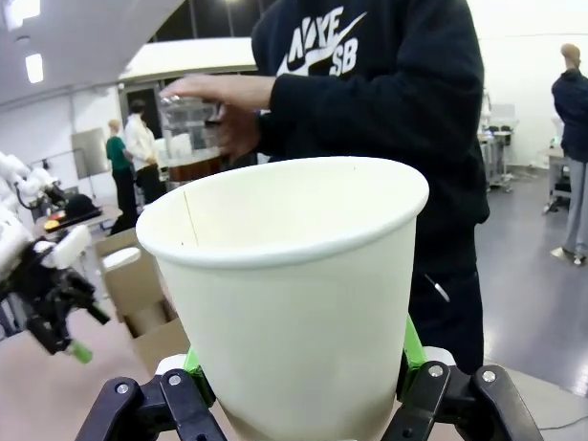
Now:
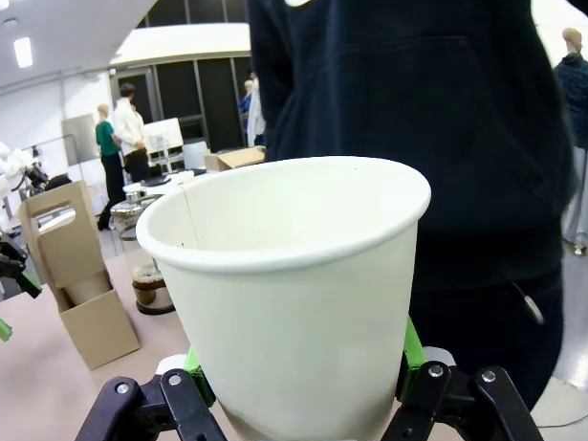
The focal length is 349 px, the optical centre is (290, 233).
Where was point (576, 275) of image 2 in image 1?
[575, 284]
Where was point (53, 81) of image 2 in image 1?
[62, 96]
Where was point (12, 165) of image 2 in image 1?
[33, 184]
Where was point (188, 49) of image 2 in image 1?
[195, 63]
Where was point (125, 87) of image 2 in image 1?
[136, 103]
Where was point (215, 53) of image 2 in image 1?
[222, 67]
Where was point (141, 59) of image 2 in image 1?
[149, 74]
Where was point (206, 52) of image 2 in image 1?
[213, 66]
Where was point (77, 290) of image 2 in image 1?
[138, 317]
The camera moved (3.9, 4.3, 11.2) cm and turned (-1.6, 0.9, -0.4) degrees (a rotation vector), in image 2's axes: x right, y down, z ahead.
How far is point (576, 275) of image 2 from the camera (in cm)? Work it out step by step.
Same point in image 1: (575, 284)
Lens distortion: too large to triangulate
Depth by eye ≈ 178.5 cm
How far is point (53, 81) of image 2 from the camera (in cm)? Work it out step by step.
Same point in image 1: (62, 96)
Lens distortion: too large to triangulate
Depth by eye ≈ 457.9 cm
